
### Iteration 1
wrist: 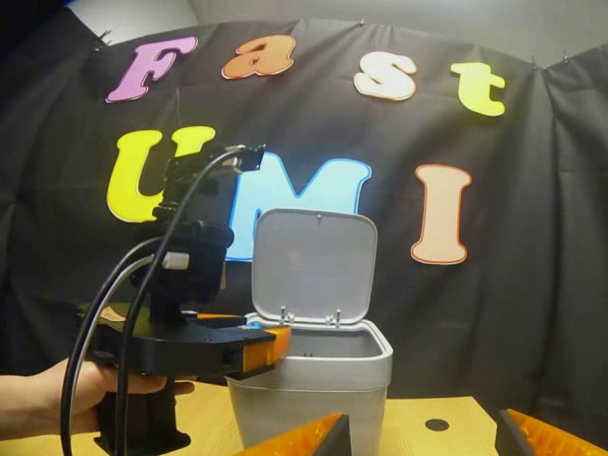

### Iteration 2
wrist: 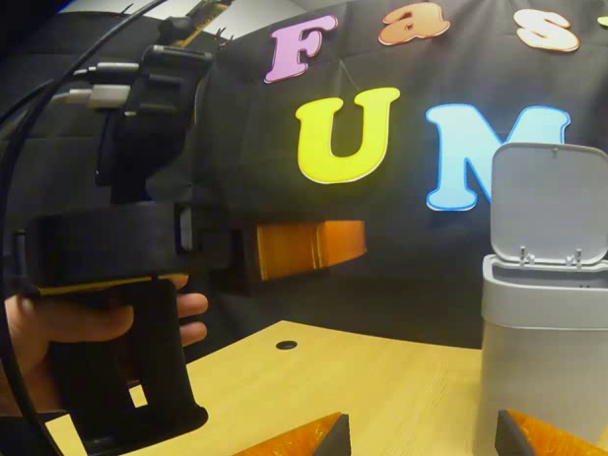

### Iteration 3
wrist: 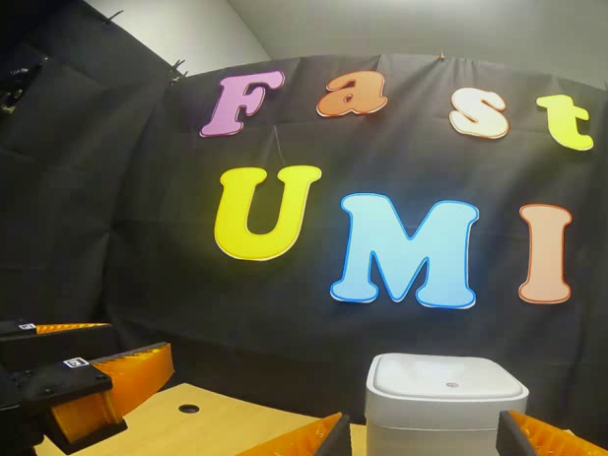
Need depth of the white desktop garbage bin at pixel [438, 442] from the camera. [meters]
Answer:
0.243
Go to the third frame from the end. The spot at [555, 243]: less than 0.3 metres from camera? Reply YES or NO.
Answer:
NO
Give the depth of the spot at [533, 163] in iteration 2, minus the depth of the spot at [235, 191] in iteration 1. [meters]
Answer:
-0.443
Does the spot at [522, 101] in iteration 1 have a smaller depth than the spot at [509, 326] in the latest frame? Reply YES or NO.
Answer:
NO
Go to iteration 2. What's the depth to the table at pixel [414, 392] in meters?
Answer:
0.460
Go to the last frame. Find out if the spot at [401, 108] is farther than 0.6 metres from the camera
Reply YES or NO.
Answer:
YES
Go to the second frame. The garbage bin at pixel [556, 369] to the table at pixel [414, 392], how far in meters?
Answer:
0.317
